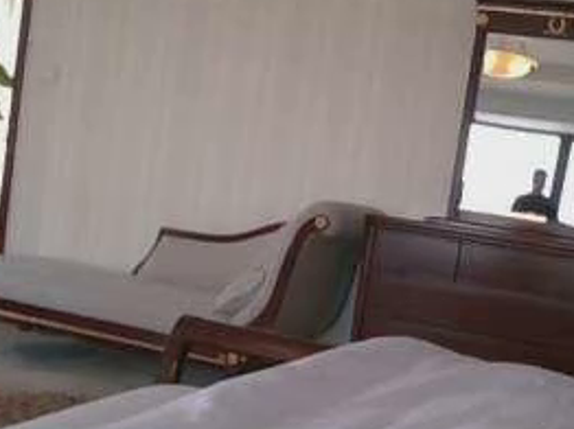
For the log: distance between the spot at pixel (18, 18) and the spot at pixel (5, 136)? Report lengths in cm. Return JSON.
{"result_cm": 60.3}

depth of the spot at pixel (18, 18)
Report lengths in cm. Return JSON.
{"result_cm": 466.8}

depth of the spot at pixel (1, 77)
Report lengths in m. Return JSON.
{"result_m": 4.950}

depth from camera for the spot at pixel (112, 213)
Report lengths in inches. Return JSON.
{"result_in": 170.0}

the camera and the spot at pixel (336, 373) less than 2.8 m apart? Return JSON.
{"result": true}

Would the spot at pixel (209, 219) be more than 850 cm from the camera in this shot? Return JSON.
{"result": false}

